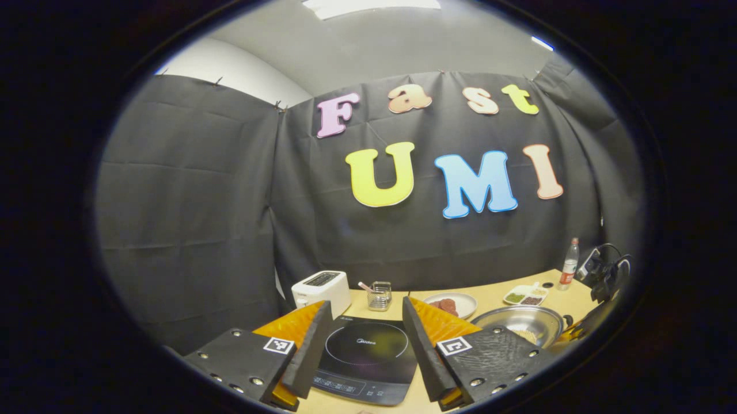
**How far is the spot at pixel x=249, y=227 from where the picture was taken?**
Approximately 84.6 centimetres

**Measure how much further back the spot at pixel x=287, y=191 is relative to the spot at pixel x=370, y=204.**
Approximately 13.7 centimetres

**How far apart are the spot at pixel x=370, y=204 and the spot at pixel x=249, y=227 in real space, point to point?**
Approximately 66.8 centimetres

**Depth ordering question: the spot at pixel x=483, y=280 in front of the spot at pixel x=325, y=145 relative to the camera? Yes or no?**
Yes

**How far away from the viewer does the spot at pixel x=383, y=273 sit?**
Approximately 84.6 centimetres

**What's the camera depth reading for the spot at pixel x=378, y=249?**
Approximately 86.0 centimetres

**how far is it the spot at pixel x=325, y=145 to the spot at pixel x=383, y=273**
Approximately 85.7 centimetres

**Not the pixel distance, the real one: how far is the spot at pixel x=483, y=280 from the spot at pixel x=378, y=249?**
Approximately 55.1 centimetres

